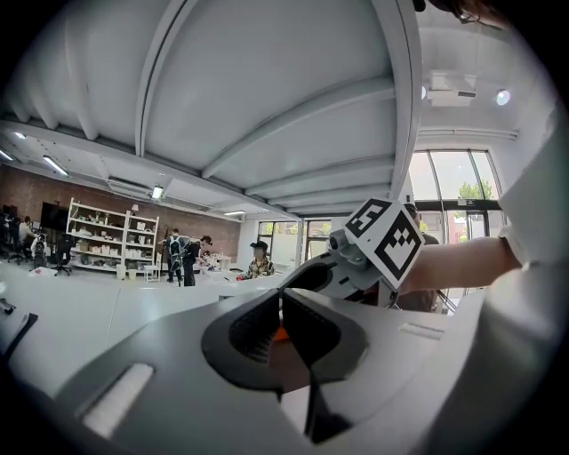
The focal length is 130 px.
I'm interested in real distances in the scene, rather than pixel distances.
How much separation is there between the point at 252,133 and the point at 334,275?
0.299 metres

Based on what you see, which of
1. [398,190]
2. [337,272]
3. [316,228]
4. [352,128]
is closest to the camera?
[337,272]

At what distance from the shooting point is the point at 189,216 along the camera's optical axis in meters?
3.798

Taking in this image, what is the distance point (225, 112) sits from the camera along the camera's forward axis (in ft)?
0.639

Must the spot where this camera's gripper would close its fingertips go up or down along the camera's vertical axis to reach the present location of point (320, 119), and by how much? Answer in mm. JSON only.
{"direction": "up", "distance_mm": 248}

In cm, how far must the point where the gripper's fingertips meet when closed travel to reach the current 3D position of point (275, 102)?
26.8

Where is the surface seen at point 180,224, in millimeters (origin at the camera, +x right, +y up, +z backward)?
(-3225, 54, -3593)

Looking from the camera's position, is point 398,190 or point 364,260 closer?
point 364,260

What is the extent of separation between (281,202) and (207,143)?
0.427 m

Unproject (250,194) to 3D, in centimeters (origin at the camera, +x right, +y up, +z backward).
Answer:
(-14.7, 14.2, -57.7)

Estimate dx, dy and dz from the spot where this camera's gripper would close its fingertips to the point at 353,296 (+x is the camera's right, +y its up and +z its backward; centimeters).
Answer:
(6.2, -1.7, -0.7)

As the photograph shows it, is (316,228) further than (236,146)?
Yes

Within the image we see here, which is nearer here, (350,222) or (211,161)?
(350,222)

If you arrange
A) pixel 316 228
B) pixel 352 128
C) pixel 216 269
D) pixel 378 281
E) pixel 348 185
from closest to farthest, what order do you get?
pixel 378 281 < pixel 352 128 < pixel 348 185 < pixel 216 269 < pixel 316 228

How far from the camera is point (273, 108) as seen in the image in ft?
0.621

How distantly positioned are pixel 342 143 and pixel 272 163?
7.75 inches

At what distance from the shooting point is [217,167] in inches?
14.14

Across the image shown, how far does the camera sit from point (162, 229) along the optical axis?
10.628 feet

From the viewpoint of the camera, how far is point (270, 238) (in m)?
3.249

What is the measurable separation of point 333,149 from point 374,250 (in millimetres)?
270

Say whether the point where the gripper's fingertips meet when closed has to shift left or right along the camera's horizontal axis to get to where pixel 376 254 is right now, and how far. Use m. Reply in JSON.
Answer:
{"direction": "right", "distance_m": 0.073}

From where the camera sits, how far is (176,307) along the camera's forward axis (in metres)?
0.263

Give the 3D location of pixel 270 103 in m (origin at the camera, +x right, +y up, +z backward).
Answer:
(-0.021, 0.207, -0.179)

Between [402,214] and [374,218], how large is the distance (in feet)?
0.095

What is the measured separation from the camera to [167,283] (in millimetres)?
2939

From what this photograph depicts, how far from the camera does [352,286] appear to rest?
4.66 inches

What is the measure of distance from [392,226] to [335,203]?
0.592m
